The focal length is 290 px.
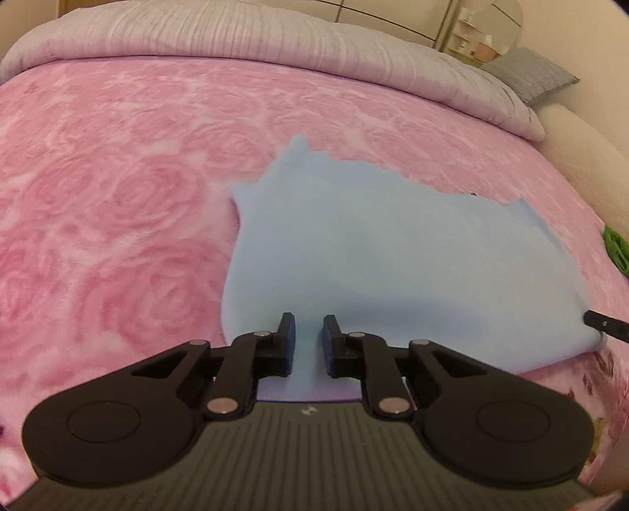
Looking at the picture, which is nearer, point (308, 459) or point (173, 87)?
point (308, 459)

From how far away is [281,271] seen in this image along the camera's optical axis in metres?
0.18

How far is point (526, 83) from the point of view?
0.81 m

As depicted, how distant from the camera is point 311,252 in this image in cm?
19.1

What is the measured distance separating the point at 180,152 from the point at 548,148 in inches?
50.72

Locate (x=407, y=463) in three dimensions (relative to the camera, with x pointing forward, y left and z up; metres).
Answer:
(0.042, -0.019, -0.039)

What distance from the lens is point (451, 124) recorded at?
63.8cm

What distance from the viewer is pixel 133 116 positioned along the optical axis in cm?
32.1

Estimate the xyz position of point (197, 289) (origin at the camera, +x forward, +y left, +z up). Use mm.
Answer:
(178, 71, -23)

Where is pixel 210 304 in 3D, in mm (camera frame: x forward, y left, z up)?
(173, 60, -32)

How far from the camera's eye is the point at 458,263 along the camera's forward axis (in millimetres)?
223

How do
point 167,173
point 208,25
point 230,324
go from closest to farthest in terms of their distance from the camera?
point 230,324 → point 167,173 → point 208,25

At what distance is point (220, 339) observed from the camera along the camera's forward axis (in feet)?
0.51

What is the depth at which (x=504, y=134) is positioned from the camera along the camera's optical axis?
2.689ft

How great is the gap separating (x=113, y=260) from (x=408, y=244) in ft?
0.73

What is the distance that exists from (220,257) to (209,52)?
0.62m

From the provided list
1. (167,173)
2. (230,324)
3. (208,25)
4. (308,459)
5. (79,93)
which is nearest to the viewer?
(308,459)

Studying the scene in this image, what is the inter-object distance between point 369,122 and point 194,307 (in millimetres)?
444

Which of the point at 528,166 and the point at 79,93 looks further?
the point at 528,166

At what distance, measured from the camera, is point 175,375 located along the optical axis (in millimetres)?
69

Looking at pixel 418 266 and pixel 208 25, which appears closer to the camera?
pixel 418 266

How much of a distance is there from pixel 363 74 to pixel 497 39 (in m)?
1.34

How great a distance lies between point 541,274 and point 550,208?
0.41 metres
